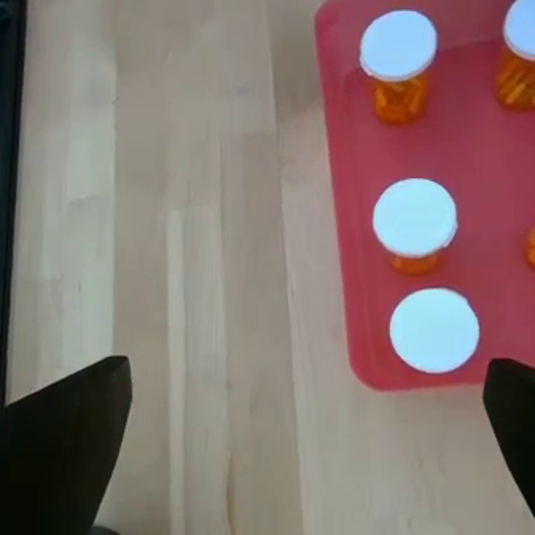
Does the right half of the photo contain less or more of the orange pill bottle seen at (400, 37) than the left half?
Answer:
more
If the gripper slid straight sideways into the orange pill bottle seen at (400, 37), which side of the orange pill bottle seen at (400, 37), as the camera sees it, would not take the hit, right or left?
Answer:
right
